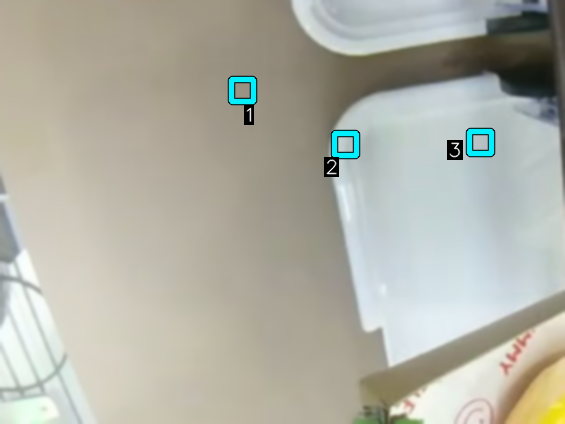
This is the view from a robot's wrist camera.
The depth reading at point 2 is 44.9 cm.
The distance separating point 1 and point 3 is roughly 17.9 cm.
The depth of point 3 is 46.4 cm.
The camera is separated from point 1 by 46.5 cm.
